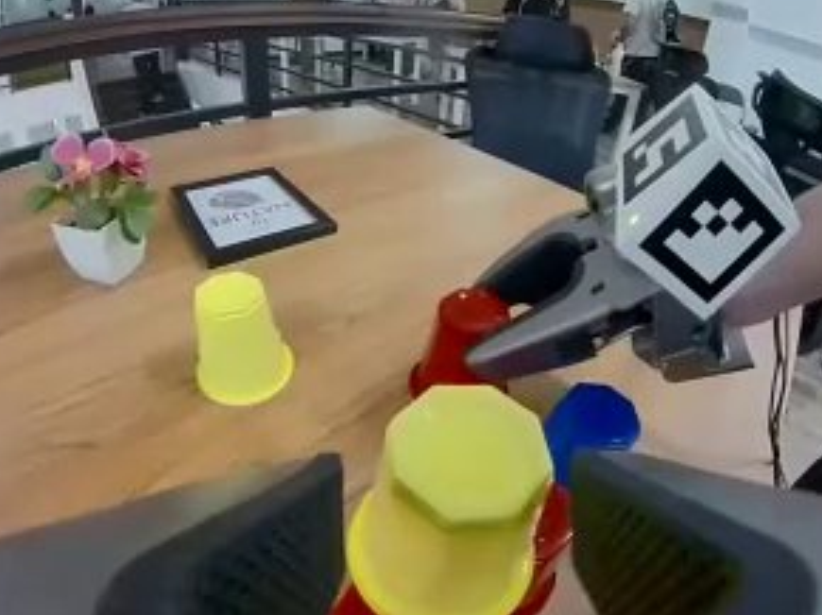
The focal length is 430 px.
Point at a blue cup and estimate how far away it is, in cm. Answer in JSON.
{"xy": [596, 418], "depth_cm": 22.2}
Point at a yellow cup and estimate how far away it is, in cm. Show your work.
Position in the image: (242, 358)
Endpoints: (199, 338), (279, 338)
Span in pixels = 279 - 199 = 80 px
Physical span ≈ 5.4 cm
Depth = focal length * physical span / span in pixels = 430 * 5.4 / 80 = 29.0 cm
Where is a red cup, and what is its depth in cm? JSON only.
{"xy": [469, 318], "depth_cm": 26.9}
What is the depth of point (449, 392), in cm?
12.7
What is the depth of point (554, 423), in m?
0.223
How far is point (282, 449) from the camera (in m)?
0.256
